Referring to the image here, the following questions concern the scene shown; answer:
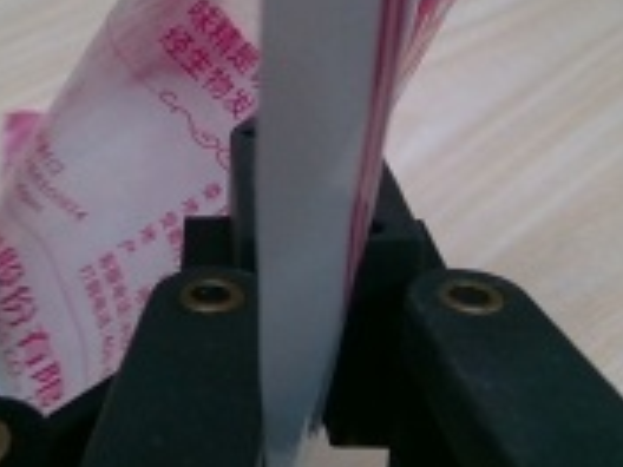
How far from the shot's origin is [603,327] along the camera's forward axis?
0.722 ft

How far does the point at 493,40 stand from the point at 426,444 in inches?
8.26

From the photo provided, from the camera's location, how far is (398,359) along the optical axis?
0.085 meters

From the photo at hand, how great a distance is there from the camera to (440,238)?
0.740ft

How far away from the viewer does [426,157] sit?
9.36 inches

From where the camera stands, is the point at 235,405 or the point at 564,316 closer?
the point at 235,405

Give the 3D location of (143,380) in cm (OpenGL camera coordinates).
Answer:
(-1.5, -1.3, -6.6)

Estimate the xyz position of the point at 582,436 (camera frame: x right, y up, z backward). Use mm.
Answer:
(20, -15, -61)

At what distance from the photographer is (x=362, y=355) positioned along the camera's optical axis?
86mm

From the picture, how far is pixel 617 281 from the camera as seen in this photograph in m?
0.227

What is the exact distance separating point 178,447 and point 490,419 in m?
0.024

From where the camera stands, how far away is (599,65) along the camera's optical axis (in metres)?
0.264

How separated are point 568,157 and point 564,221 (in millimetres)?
23

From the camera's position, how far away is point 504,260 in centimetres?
22.5

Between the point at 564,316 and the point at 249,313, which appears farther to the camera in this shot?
the point at 564,316

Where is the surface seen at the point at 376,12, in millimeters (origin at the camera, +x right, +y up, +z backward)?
(5, 16, -55)

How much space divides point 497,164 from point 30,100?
0.145 metres

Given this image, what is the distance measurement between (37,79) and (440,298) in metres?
0.190

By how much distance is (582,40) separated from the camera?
26.8 cm

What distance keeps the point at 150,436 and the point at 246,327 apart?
1.7 cm
